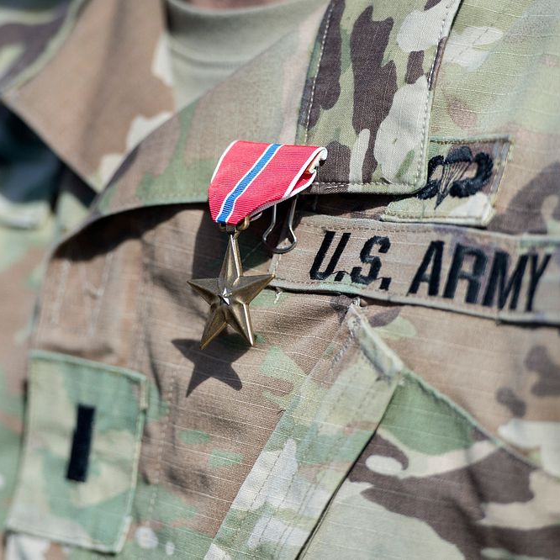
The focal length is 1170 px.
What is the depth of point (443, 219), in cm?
37.7
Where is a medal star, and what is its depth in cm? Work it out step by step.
Position in the image: (229, 296)
Edge pixels: (203, 348), (235, 236)
Apparent size = √((235 - 203)² + (348 - 236)²) = 116 px
Real size ≈ 3.9 cm
Distance = focal length × real size / apparent size = 1170 × 3.9 / 116 = 39.3 cm
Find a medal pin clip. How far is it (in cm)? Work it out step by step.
Position in the image: (284, 229)
Edge pixels: (276, 254), (295, 195)
Apparent size = √((295 - 276)² + (254 - 195)²) = 62 px
Real size ≈ 2.1 cm
Distance = focal length × real size / apparent size = 1170 × 2.1 / 62 = 39.6 cm
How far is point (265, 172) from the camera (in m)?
0.40
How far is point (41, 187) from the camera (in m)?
0.52
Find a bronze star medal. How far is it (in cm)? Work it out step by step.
Position in the image: (235, 213)
Edge pixels: (206, 346), (273, 144)
Apparent size = √((273 - 206)² + (346 - 144)²) = 213 px
Real size ≈ 7.2 cm
Distance = focal length × real size / apparent size = 1170 × 7.2 / 213 = 39.5 cm
